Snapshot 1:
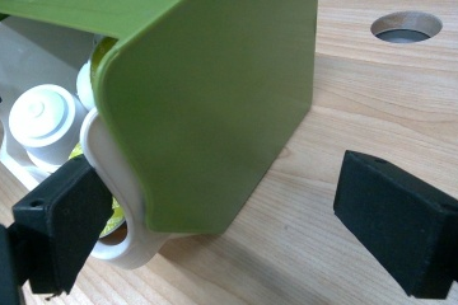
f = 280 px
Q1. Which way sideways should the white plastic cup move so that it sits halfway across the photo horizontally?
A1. right

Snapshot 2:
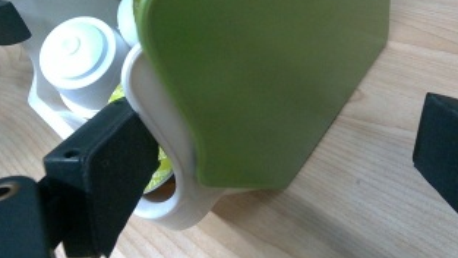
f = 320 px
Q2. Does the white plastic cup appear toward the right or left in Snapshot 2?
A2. left

